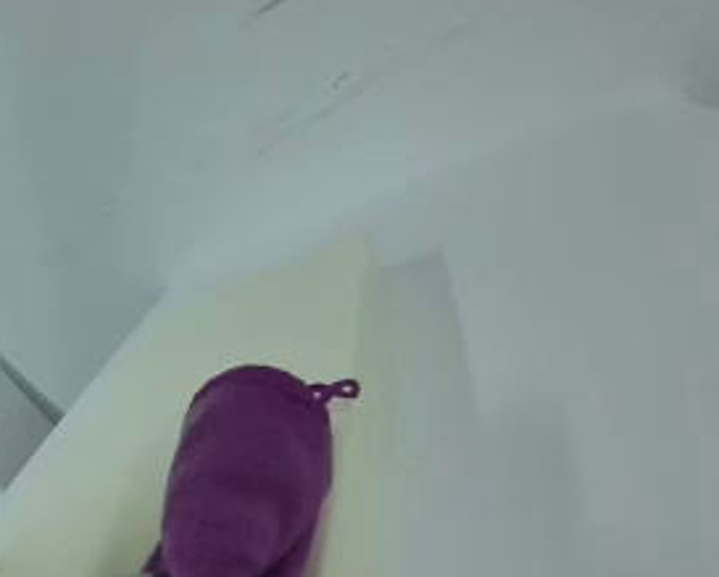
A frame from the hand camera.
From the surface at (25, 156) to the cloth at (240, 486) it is 85.2 centimetres.
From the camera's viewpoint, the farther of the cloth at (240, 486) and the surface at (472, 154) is the surface at (472, 154).
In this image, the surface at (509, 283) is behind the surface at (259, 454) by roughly 23.3 centimetres.
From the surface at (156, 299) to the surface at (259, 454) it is 74.1 centimetres.
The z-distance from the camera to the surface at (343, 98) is 58.5 centimetres.
